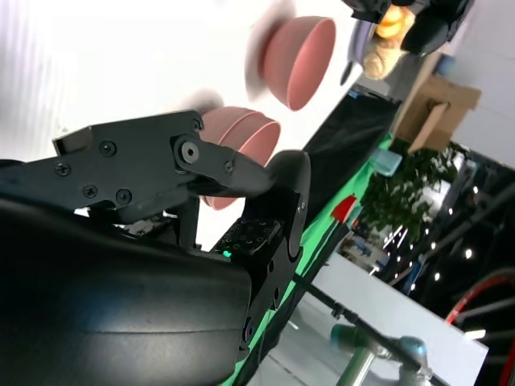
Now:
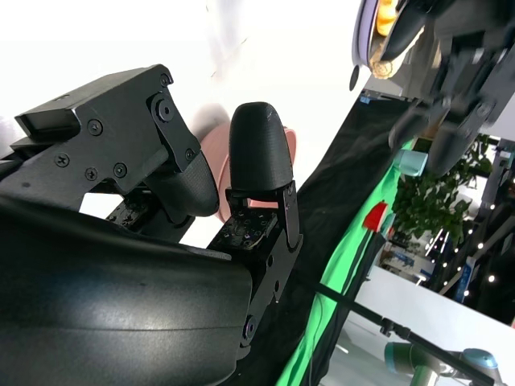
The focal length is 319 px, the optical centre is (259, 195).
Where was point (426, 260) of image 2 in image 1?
[383, 252]
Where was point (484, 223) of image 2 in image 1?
[440, 226]
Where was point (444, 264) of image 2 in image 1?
[398, 258]
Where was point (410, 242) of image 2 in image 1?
[371, 234]
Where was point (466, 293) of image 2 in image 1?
[412, 286]
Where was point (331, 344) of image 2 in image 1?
[284, 320]
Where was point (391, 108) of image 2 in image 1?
[375, 108]
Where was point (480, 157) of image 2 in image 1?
[448, 163]
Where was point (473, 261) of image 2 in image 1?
[424, 259]
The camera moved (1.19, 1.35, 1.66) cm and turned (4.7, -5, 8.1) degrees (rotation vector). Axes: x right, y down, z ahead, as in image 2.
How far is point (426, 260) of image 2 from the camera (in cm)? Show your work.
Match in image 1: (383, 252)
Lens distortion: small
With the camera's turn undone = (383, 252) rotated by (-4.7, 5, -8.1) degrees = (428, 261)
Disparity in x = 428 - 426 = 2 px, too small to triangulate
Estimated depth: about 451.2 cm
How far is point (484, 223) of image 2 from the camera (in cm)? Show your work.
Match in image 1: (440, 226)
Lens distortion: small
With the camera's turn undone = (440, 226) rotated by (-4.7, 5, -8.1) degrees = (485, 225)
Disparity in y = 225 - 223 = 2 px, too small to triangulate
Estimated depth: about 436.1 cm
